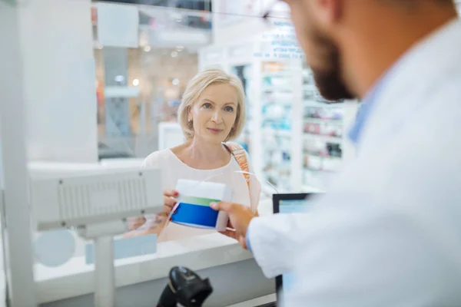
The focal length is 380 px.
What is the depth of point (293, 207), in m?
1.14
